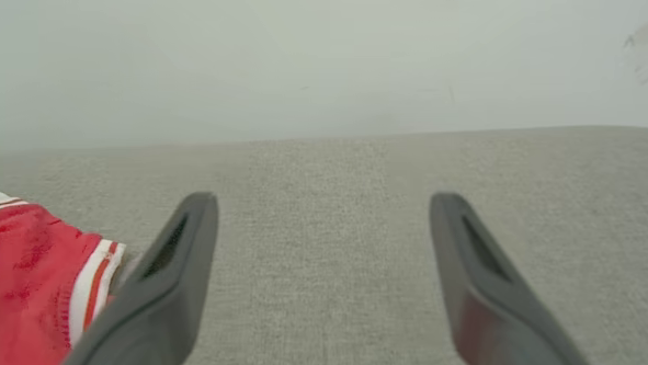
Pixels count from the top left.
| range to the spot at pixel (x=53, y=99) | 60.7 centimetres |
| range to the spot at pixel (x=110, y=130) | 62.7 centimetres |
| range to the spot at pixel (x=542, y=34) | 57.4 centimetres |
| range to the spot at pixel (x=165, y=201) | 34.7 centimetres |
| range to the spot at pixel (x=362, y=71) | 59.3 centimetres |
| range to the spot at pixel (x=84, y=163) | 41.1 centimetres |
